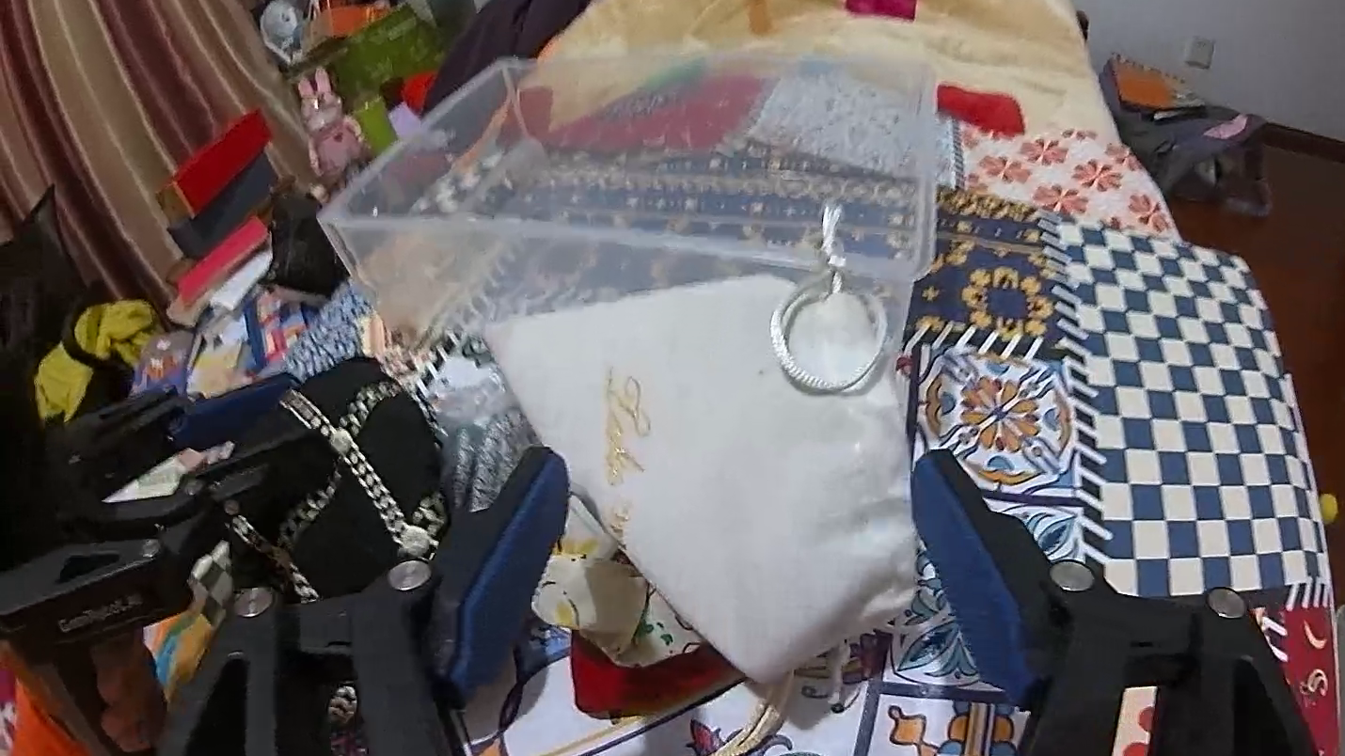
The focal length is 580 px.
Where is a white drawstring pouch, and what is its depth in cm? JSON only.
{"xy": [754, 496], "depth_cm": 12.2}
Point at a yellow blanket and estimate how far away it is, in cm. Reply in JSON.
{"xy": [995, 20], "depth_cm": 58.3}
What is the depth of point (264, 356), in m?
0.604
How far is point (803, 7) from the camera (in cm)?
62.3
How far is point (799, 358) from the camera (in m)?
0.139
